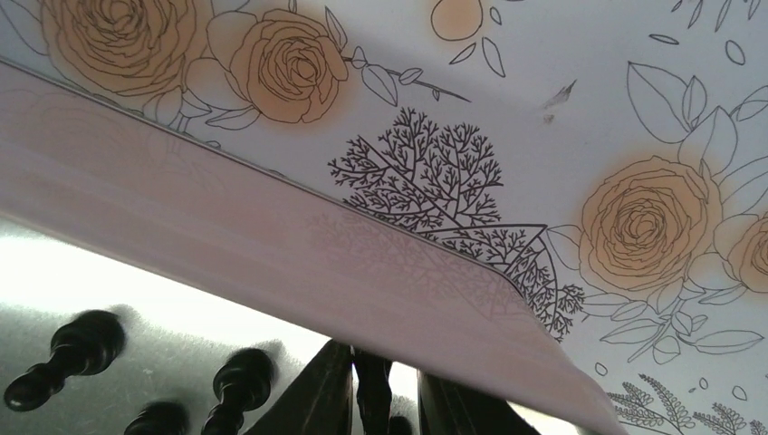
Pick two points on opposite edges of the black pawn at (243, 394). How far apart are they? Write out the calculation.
Real span ≈ 1.5 cm
Edges: (214, 388), (266, 400)
Apparent span = √((266 − 214)² + (400 − 388)²) = 53 px
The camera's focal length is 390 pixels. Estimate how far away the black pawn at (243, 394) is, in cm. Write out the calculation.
Depth = focal length × real span / apparent span = 390 × 1.5 / 53 = 11.0 cm
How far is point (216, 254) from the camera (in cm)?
5.5
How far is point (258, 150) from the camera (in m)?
0.100
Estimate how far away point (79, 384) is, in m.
0.111
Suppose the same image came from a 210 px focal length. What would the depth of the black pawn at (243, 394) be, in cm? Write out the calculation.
Depth = focal length × real span / apparent span = 210 × 1.5 / 53 = 5.9 cm
